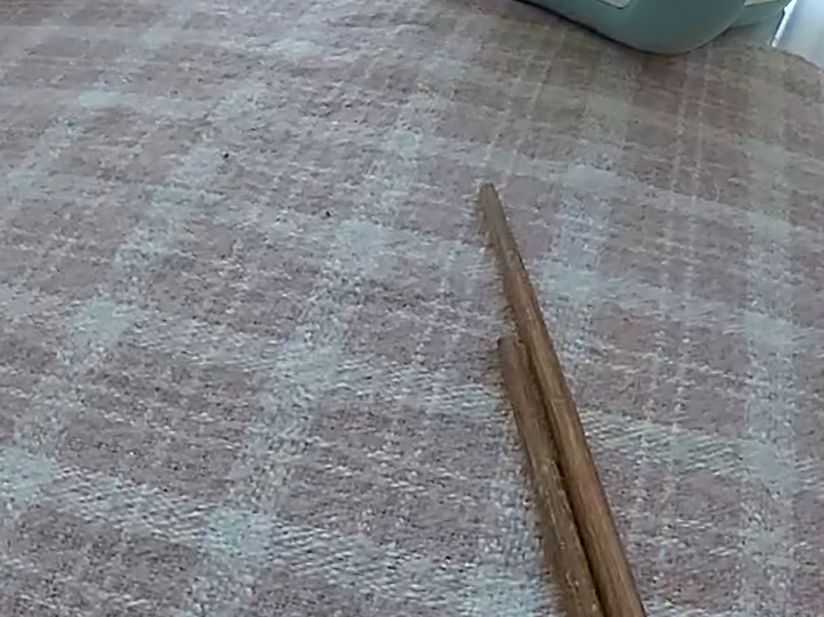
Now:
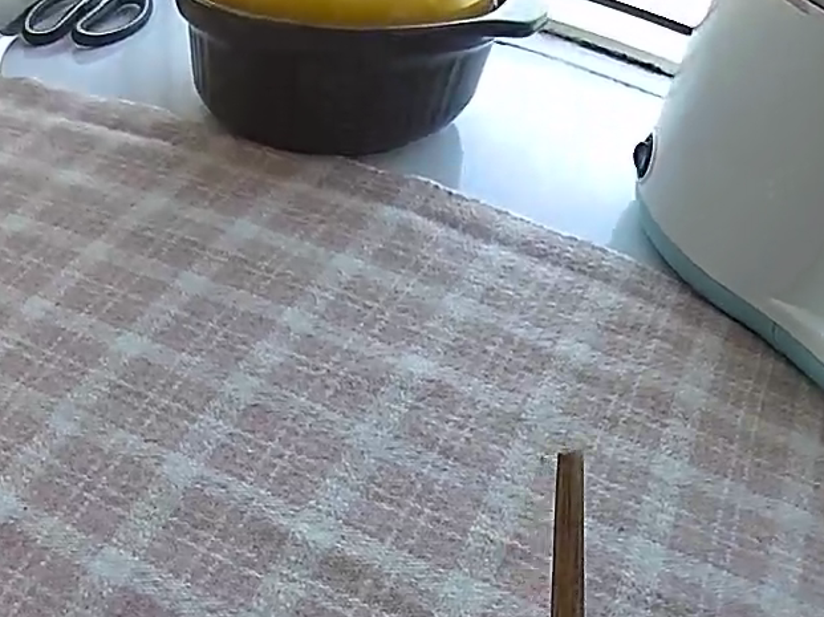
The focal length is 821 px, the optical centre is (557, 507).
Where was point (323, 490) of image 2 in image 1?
out of view
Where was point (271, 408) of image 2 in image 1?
out of view
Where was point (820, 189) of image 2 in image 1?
out of view
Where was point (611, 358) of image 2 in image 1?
[339, 49]
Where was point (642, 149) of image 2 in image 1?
out of view
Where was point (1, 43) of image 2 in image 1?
out of view
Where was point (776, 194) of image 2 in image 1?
out of view
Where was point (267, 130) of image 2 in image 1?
out of view
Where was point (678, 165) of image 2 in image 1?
out of view
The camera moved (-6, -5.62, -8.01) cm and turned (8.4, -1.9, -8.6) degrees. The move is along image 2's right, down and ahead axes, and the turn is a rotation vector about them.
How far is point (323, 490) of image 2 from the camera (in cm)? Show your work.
Match in image 1: out of view, so can't triangulate
Depth: about 24.9 cm
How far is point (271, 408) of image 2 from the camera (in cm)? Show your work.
Match in image 1: out of view, so can't triangulate
Depth: about 26.1 cm
